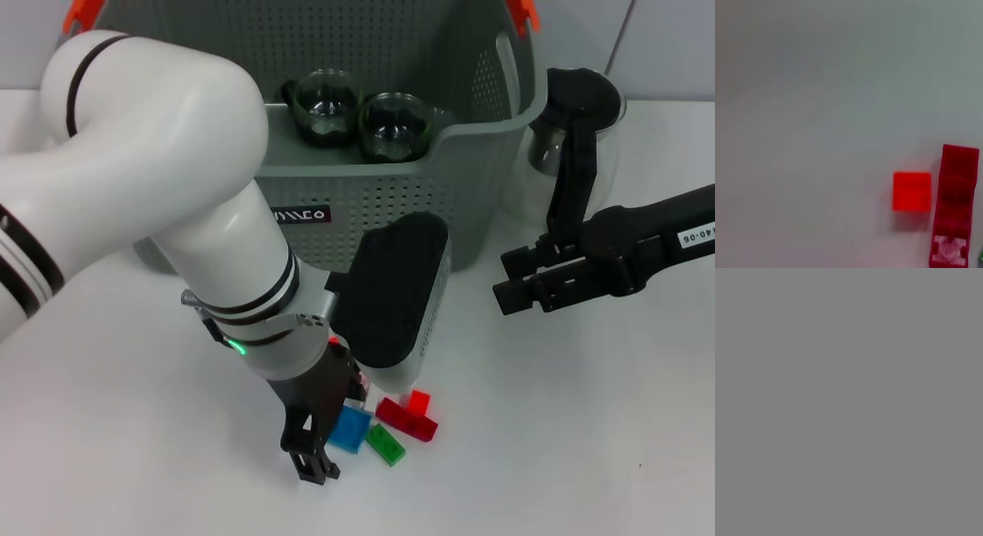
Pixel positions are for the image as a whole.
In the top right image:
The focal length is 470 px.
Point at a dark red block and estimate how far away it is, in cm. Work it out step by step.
Location: (956, 202)
Endpoints: (935, 205), (972, 209)
Apparent size = √((972 − 935)² + (209 − 205)²) = 37 px
Physical size ≈ 1.5 cm
Distance from the camera = focal length × physical size / apparent size = 470 × 1.5 / 37 = 19.1 cm
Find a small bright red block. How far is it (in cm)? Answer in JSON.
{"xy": [911, 190], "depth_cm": 19.5}
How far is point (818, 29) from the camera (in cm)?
22.3
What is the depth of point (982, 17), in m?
0.221
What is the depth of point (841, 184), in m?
0.206
